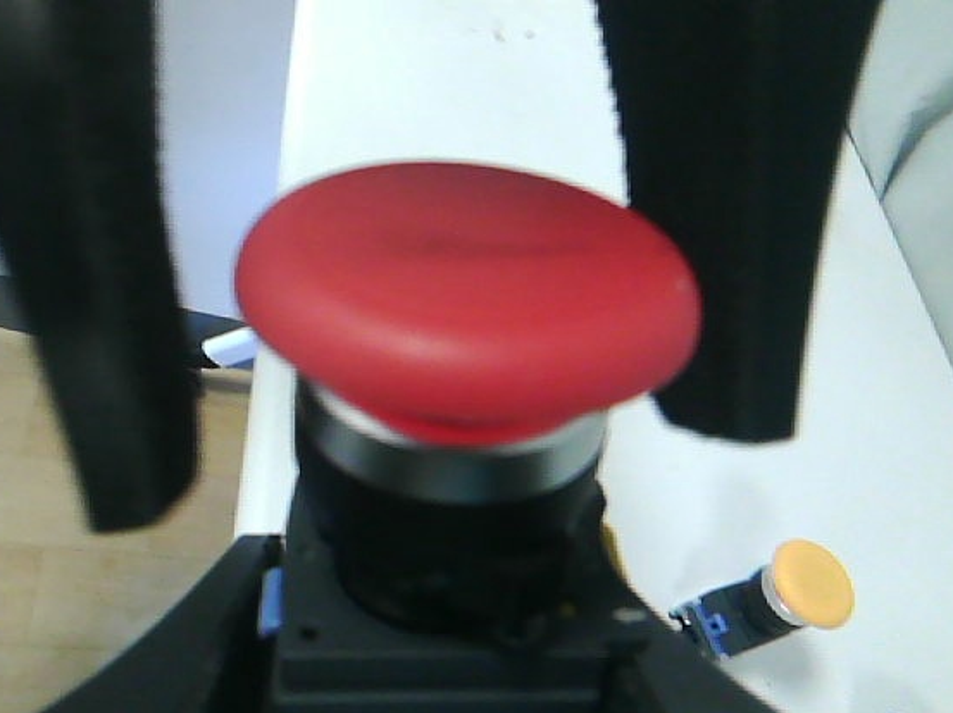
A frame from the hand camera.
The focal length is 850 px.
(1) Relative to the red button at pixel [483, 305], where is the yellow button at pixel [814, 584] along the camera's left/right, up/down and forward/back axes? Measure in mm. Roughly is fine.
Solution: right 162, down 85 and forward 296
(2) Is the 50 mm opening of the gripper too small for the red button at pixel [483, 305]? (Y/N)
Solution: N
